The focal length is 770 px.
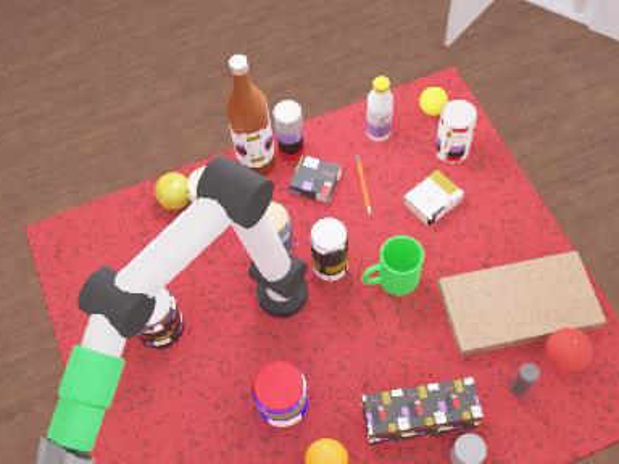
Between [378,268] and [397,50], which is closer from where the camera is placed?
[378,268]

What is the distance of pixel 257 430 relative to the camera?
130.6 centimetres

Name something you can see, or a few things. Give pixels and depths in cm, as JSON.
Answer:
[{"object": "box", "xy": [421, 411], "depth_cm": 123.7}, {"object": "jar", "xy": [329, 248], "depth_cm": 132.6}, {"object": "can", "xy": [455, 131], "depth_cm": 145.6}]

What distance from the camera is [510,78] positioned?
2.671m

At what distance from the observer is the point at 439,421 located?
1.228 m

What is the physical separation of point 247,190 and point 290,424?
0.496 metres

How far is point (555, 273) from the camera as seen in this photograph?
1.396 meters

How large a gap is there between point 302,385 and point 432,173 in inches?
20.32

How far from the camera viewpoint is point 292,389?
4.057ft

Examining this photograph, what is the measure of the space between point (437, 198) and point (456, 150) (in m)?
0.106

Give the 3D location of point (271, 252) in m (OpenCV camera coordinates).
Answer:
(-0.058, 0.031, 1.183)

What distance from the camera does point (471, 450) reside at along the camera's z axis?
1220 mm

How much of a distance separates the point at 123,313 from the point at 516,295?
720mm

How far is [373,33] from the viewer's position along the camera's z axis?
279.8 cm

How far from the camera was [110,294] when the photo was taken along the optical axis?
100.7 centimetres

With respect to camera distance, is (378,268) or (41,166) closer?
(378,268)

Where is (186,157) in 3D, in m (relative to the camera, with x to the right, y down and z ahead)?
(-0.411, -0.248, 2.578)
